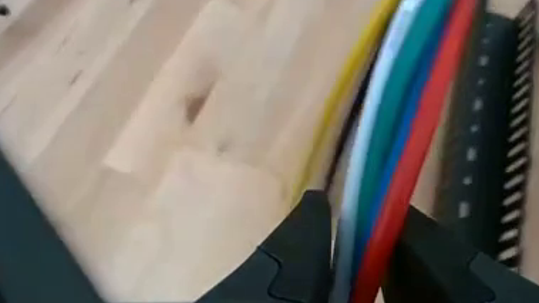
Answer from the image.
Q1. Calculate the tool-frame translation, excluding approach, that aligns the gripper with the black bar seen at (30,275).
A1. 192 millimetres left, then 126 millimetres down

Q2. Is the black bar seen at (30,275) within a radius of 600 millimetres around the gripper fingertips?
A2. yes

